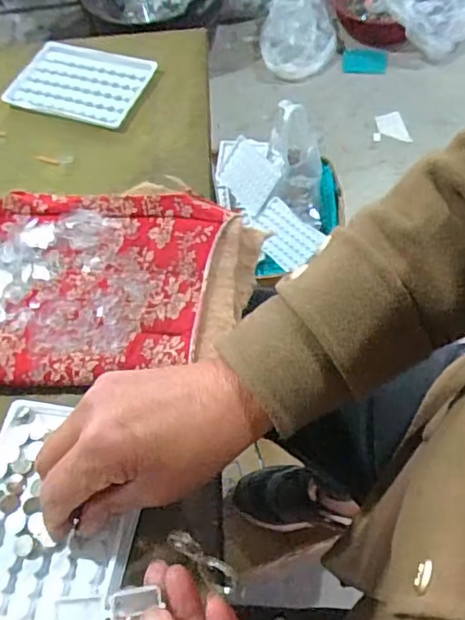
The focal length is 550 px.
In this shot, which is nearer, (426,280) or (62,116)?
(426,280)

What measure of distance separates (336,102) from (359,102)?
0.218ft

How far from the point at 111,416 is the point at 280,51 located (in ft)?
5.10

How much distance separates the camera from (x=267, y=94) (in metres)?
1.58

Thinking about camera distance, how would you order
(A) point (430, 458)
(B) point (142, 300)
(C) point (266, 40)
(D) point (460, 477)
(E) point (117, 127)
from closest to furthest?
(D) point (460, 477) → (A) point (430, 458) → (B) point (142, 300) → (E) point (117, 127) → (C) point (266, 40)

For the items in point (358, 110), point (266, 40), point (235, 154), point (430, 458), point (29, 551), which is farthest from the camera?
point (266, 40)

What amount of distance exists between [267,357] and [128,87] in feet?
1.23

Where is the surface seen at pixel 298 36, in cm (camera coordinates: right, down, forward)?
(19.1, -77.9, 160.3)

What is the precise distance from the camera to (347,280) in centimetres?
28.5

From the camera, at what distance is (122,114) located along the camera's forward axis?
53.7 centimetres

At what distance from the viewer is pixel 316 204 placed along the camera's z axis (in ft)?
3.24

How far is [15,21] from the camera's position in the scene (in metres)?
1.83

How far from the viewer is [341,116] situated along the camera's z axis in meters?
1.49

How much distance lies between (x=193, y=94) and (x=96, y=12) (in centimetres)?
121.3

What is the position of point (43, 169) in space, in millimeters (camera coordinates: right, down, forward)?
(-168, -125, 514)

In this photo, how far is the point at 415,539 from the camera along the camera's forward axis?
25.1 centimetres

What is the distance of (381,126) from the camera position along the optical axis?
148.9 cm

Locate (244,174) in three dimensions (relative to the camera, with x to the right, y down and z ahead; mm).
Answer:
(23, -242, 1001)

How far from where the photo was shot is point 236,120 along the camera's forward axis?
1.59 meters

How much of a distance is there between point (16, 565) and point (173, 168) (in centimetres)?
33.7

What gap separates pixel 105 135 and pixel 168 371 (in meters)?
0.31

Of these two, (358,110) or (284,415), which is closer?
(284,415)

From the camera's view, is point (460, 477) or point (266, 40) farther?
point (266, 40)
